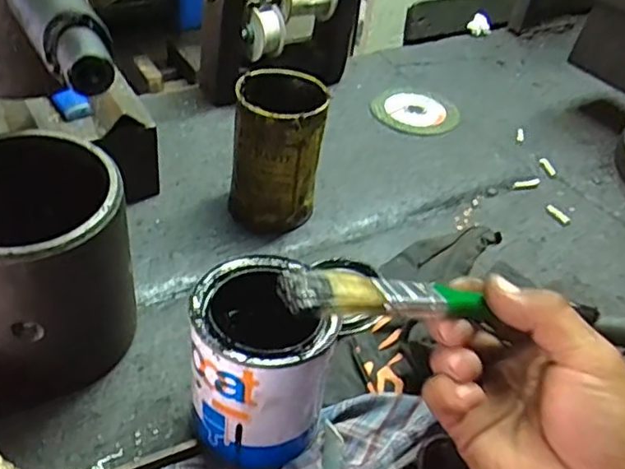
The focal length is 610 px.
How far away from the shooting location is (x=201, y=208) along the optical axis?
0.549 m

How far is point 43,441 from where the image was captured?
36.8cm

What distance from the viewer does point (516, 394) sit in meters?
0.333

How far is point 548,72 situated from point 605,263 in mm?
390

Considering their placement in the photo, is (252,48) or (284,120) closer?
(284,120)

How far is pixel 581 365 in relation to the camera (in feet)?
0.952

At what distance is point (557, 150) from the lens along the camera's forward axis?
69.2cm

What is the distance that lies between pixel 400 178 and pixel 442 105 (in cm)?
17.0

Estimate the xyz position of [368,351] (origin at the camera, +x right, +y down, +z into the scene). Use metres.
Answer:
(0.039, 0.084, 0.435)

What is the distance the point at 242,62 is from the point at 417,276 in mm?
306

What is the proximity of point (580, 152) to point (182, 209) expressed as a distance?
43.5cm

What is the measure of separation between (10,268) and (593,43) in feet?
2.147

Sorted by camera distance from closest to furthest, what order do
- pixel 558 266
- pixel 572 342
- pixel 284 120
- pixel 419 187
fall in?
pixel 572 342 → pixel 284 120 → pixel 558 266 → pixel 419 187

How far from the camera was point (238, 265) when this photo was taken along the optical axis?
1.175 feet

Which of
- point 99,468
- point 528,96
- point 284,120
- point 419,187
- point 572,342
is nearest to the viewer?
point 572,342

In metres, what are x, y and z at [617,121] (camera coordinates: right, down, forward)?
(0.349, -0.129, 0.741)

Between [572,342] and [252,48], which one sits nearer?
[572,342]

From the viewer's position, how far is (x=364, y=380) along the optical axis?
42.3 centimetres

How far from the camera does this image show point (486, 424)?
1.042 feet

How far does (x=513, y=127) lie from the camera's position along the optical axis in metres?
0.716

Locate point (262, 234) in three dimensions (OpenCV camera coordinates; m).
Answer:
(-0.044, 0.000, 0.531)

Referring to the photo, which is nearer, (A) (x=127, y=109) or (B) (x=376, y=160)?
(A) (x=127, y=109)

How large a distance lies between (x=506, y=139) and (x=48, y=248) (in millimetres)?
541
